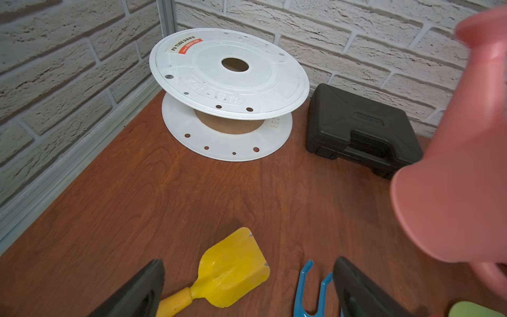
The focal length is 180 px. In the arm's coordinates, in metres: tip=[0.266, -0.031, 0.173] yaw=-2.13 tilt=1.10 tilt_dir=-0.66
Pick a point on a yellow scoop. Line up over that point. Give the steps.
Yellow scoop: pixel (230, 263)
Spot straight below the gripper: (223, 284)
Error right in the picture ≈ 0.006 m
Error up in the picture ≈ 0.022 m
Picture right, in the arm's axes = (cos(yaw), sin(yaw)) = (cos(-2.13), sin(-2.13)) = (-0.531, -0.848)
Picture up, in the arm's axes = (-sin(yaw), cos(yaw)) = (0.848, -0.531)
Move = error right × picture right + error up × picture up = 0.006 × (-0.531, -0.848) + 0.022 × (0.848, -0.531) = (0.015, -0.017) m
Goal = tip + move = (0.266, -0.031) + (0.015, -0.017) = (0.281, -0.048) m
Length of the move = √(0.015² + (-0.017)²) = 0.023 m
Lined up before moving (within 0.02 m)? 0.023 ≥ 0.02, so no
